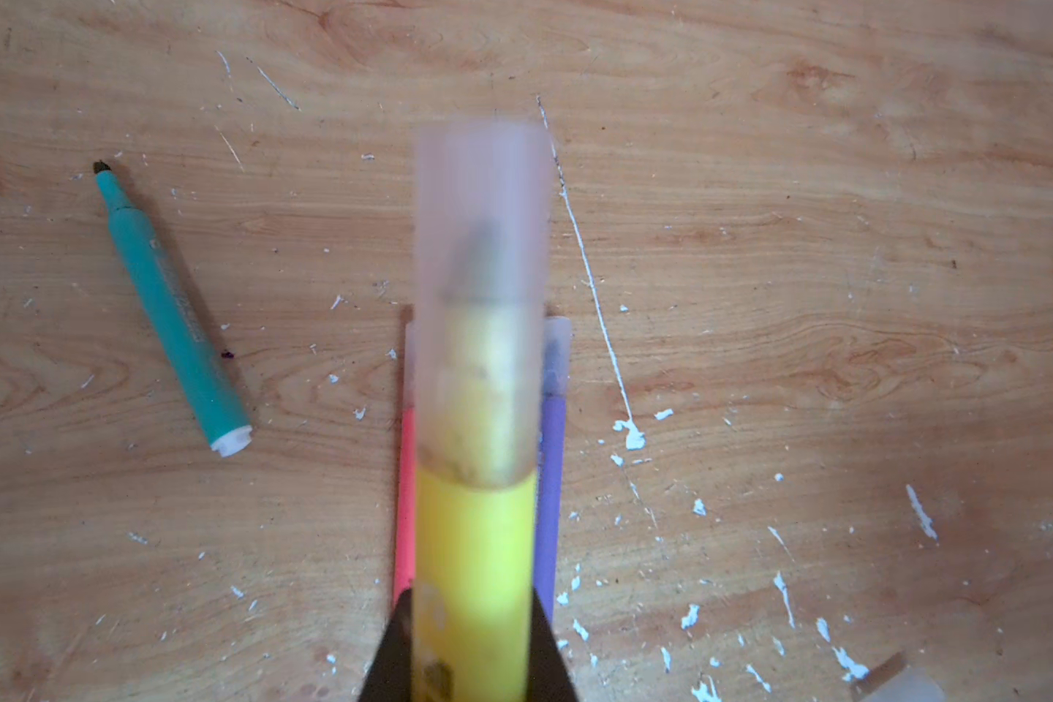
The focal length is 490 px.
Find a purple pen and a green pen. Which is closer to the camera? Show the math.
Purple pen: pixel (559, 326), depth ≈ 22.6 cm
Green pen: pixel (218, 409), depth ≈ 18.3 cm
Depths: 18.3 < 22.6
Closer: green pen
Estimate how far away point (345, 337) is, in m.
0.214
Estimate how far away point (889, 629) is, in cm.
24.3
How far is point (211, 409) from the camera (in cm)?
18.2
